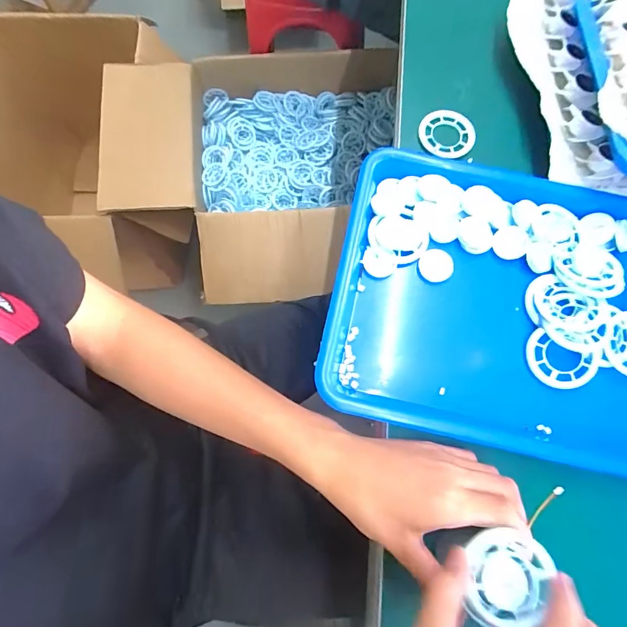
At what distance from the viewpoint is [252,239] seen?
0.744 metres

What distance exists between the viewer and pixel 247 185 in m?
0.897

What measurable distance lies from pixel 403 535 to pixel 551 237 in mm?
296

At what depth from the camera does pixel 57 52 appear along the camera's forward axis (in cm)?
93.5

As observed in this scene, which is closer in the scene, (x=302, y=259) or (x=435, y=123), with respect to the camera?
(x=435, y=123)

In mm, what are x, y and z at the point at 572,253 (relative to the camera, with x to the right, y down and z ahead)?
(241, -56, 362)

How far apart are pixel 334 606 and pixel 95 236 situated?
722 mm

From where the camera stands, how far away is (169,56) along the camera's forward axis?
32.57 inches

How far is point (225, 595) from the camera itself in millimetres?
488

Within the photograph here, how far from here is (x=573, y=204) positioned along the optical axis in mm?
372

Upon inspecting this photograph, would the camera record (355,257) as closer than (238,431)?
No

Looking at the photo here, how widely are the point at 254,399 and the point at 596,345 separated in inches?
11.62

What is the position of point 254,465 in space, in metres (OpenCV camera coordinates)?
(-0.081, 0.208, 0.531)

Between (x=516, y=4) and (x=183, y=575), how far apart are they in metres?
0.726

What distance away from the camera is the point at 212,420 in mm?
327

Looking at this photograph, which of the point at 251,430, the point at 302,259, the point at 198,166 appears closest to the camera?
the point at 251,430

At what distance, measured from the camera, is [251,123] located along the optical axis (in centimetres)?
91.1

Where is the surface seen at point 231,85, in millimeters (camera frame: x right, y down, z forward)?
(-187, -520, 886)

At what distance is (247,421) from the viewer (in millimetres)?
308

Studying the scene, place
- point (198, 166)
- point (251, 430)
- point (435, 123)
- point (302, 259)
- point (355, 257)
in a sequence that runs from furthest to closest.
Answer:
point (198, 166) > point (302, 259) > point (435, 123) > point (355, 257) > point (251, 430)

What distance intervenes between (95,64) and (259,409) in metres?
1.067

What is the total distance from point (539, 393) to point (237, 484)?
38.6 centimetres

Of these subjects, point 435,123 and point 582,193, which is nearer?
point 582,193
